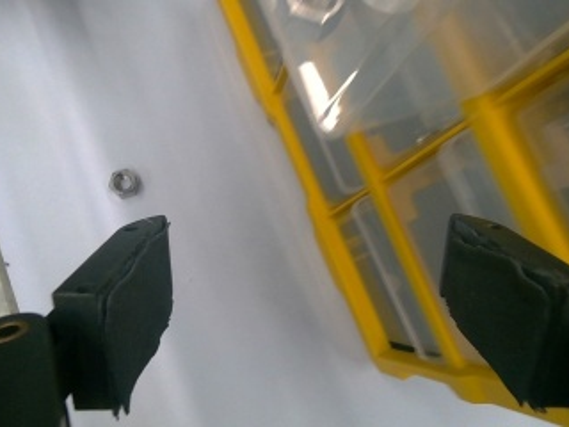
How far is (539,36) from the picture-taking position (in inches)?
4.96

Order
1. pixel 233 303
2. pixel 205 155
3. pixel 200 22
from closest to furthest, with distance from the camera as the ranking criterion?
pixel 233 303 < pixel 205 155 < pixel 200 22

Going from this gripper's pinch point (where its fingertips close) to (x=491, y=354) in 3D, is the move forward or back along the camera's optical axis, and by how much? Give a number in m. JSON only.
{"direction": "back", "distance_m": 0.031}

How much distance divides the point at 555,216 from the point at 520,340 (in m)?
0.10

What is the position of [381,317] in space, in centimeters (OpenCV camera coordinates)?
(7.8, 8.5, 31.6)

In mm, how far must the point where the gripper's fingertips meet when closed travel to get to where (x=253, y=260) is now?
226

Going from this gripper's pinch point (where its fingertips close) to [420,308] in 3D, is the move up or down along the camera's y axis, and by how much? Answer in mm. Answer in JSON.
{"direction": "down", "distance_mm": 52}

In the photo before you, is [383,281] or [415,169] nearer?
[415,169]

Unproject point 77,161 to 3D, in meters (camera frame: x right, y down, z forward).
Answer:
(-0.175, -0.044, 0.320)

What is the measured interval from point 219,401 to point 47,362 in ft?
0.91

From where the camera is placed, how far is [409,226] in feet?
0.76

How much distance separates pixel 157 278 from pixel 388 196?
18.1 centimetres

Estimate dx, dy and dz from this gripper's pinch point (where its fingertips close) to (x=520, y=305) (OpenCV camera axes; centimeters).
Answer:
(3.9, 1.0, -4.0)

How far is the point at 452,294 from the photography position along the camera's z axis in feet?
0.31

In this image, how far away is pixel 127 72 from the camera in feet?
1.14

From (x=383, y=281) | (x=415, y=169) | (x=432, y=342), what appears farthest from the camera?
(x=383, y=281)

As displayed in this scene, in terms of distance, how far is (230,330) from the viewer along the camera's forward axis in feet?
1.04

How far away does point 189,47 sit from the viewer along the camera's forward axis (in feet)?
1.21

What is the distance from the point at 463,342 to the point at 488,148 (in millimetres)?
120

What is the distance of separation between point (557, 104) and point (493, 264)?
0.290 feet

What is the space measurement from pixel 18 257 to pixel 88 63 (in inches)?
7.05

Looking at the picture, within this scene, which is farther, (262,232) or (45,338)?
(262,232)

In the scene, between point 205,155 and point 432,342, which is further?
point 205,155

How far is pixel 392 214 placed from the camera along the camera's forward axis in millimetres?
239

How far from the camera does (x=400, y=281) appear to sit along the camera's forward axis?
9.73 inches

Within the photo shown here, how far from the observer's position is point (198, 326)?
311mm

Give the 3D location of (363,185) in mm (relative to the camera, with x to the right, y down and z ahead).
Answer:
(51, -18, 253)
